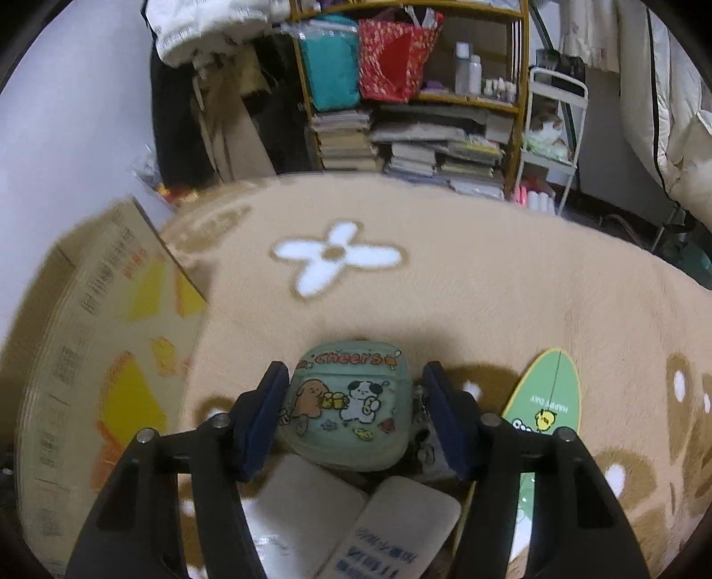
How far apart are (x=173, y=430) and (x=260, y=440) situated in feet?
0.379

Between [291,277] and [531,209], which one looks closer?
[291,277]

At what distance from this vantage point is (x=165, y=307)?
147mm

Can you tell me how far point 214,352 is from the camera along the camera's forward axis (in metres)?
0.174

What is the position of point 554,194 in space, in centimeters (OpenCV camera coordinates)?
(75.2, -38.2, 79.2)

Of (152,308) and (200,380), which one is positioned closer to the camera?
(152,308)

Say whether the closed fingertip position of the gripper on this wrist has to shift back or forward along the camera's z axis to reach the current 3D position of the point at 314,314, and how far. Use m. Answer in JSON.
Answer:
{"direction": "forward", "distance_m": 0.056}

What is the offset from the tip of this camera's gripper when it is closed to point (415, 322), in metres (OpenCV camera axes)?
(0.037, -0.019, 0.044)

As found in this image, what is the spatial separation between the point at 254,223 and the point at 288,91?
2.811ft

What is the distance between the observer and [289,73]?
2.418 feet

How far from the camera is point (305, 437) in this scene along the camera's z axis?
94 millimetres

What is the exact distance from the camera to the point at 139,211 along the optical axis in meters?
0.118

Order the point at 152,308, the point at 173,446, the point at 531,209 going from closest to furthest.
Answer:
the point at 173,446 < the point at 152,308 < the point at 531,209

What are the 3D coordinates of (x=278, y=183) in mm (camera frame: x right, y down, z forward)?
(-107, -154, 344)

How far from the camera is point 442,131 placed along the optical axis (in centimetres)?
74.6

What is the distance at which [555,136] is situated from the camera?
1.912ft

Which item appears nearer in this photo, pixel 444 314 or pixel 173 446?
pixel 173 446

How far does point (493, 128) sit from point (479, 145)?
0.278 ft

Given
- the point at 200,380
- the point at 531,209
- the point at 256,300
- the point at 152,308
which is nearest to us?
the point at 152,308

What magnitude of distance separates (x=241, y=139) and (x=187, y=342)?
0.864 metres

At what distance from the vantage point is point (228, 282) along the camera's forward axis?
21.7 cm

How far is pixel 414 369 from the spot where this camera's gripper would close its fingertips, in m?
0.041

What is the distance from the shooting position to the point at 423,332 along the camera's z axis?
168 mm

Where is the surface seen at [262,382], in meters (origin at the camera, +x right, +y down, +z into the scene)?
(-0.035, 0.033, 0.096)

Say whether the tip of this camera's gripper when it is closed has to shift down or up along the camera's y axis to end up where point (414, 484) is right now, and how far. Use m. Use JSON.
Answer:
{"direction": "down", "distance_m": 0.050}

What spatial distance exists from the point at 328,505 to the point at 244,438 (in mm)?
70

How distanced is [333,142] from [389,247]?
0.774 meters
